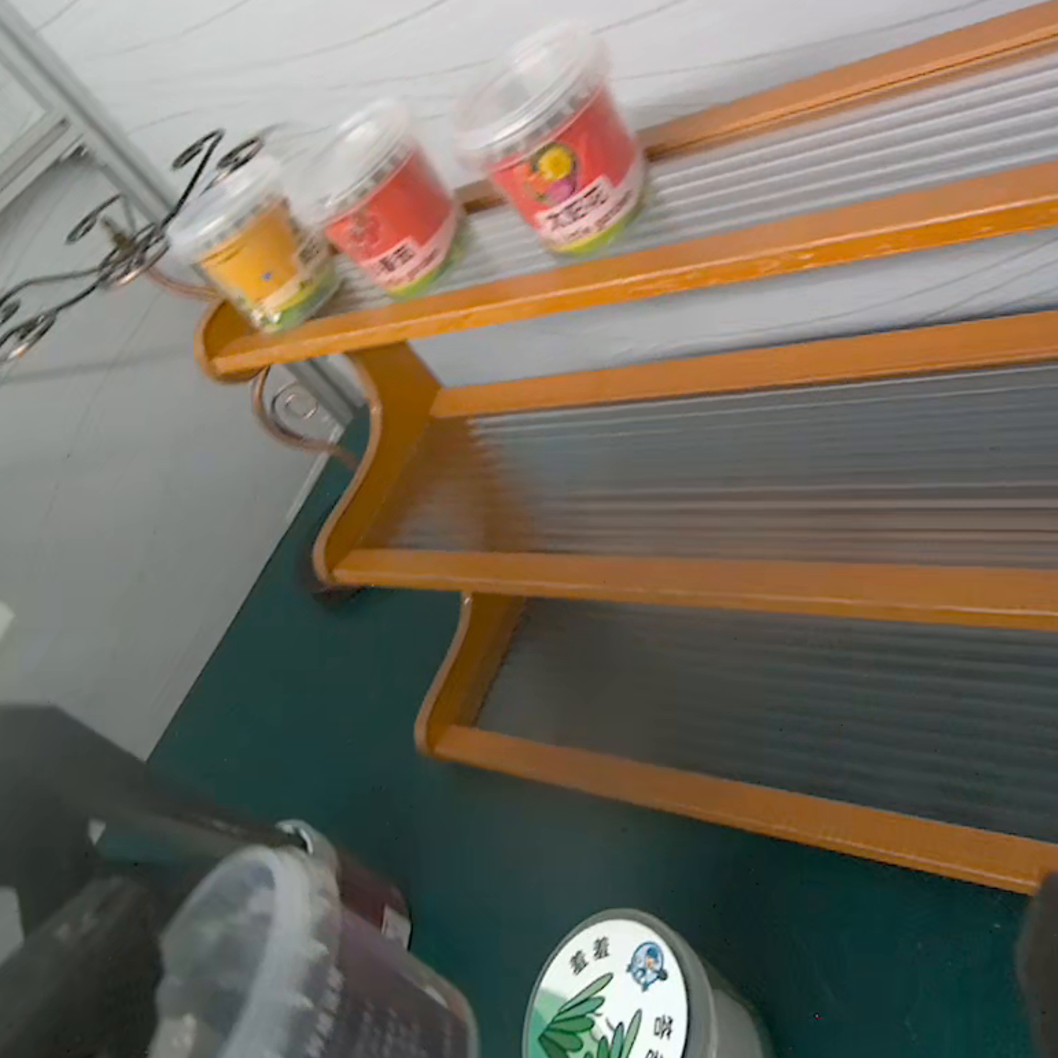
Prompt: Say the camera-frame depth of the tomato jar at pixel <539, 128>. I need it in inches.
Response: Approximately 13.8 inches.

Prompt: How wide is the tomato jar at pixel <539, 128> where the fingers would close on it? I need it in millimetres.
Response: About 76 millimetres across.

